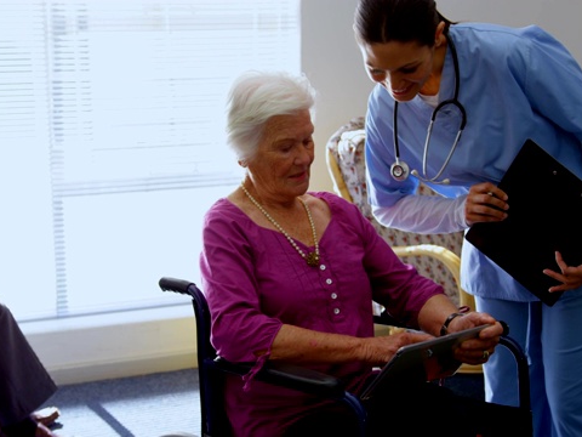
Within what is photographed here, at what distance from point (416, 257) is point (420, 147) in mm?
1437

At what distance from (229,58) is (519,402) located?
7.01ft

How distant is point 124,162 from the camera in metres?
3.67

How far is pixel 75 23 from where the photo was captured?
11.6 ft

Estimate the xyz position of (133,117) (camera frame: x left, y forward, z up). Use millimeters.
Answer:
(608, 3645, 392)

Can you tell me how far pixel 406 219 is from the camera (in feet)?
7.21

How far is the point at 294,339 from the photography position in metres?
1.80

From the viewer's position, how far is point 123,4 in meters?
3.58

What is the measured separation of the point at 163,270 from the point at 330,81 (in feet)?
3.30

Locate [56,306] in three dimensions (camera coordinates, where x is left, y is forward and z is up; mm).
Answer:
(911, 3652, -341)

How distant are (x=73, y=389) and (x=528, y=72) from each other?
226 centimetres

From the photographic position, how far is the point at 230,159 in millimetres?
3783

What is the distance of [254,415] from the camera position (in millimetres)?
1883

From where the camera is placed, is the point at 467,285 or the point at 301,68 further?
the point at 301,68

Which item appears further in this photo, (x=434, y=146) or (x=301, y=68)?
(x=301, y=68)

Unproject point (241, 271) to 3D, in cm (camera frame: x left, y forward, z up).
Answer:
(10, 186, -10)

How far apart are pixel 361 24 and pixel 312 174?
1.96 metres

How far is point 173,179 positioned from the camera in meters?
3.74

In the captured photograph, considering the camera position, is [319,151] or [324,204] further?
[319,151]

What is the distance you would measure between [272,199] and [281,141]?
14 centimetres

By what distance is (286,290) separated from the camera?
189 cm
